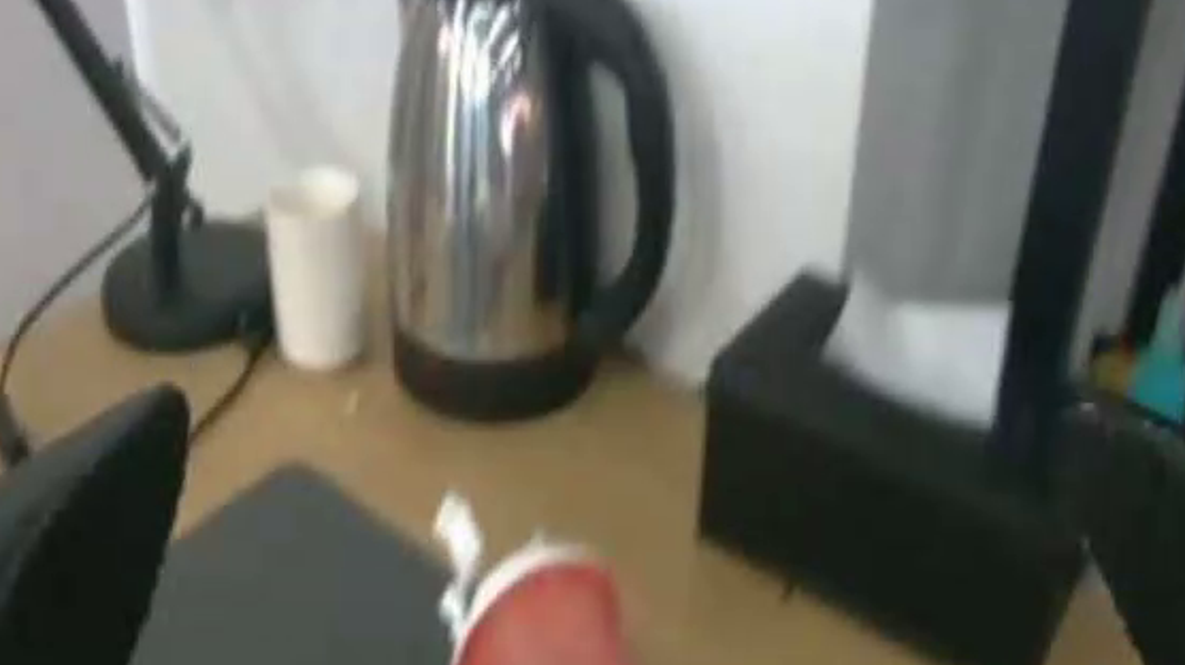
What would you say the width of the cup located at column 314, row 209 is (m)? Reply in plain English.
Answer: From the image, the width of the cup located at column 314, row 209 is estimated at 0.066 m.
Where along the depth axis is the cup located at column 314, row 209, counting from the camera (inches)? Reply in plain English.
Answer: In camera coordinates, the cup located at column 314, row 209 has a depth of 29.0 in.
